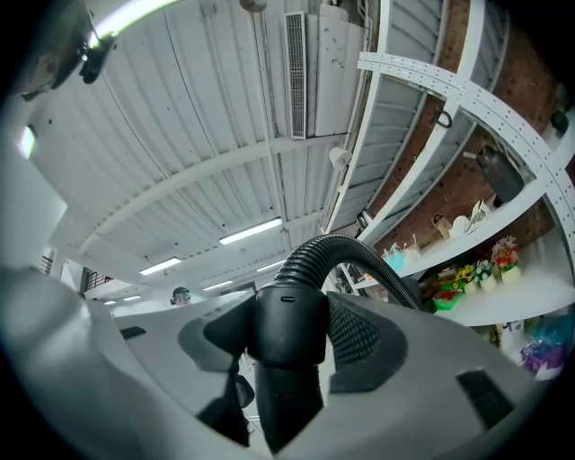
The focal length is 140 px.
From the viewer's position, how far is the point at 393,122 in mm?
725

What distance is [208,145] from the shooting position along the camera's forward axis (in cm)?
137.1

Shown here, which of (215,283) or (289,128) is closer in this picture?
(289,128)

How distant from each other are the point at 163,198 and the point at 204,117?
1345mm

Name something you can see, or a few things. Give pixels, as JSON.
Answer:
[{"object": "ribbed hose", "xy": [316, 256]}]

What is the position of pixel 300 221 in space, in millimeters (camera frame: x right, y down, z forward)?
(299, -120, 3518)

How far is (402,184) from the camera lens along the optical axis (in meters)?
0.626

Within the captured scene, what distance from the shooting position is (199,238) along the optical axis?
2.702m

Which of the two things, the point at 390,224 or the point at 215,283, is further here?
the point at 215,283

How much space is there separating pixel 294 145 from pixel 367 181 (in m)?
0.995

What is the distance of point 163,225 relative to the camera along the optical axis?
1.965 metres

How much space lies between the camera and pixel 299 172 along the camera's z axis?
7.531 feet

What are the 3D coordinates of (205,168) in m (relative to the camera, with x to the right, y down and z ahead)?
(-1.026, -0.706, 1.436)

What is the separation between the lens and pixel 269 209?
2828 mm

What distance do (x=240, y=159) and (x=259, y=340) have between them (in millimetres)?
1784

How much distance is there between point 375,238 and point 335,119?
5.122ft

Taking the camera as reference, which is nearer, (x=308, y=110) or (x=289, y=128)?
(x=308, y=110)

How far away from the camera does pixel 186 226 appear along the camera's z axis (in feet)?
7.424
